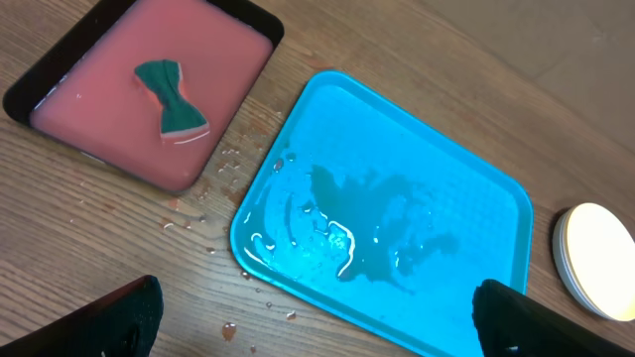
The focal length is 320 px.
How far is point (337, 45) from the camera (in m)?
0.500
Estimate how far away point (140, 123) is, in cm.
35.5
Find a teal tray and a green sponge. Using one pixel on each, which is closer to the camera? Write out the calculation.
Teal tray: at (382, 219), depth ≈ 43.0 cm
Green sponge: at (184, 123), depth ≈ 36.3 cm
Depths: 36.3 < 43.0
Closer: green sponge
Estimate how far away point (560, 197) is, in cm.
57.1
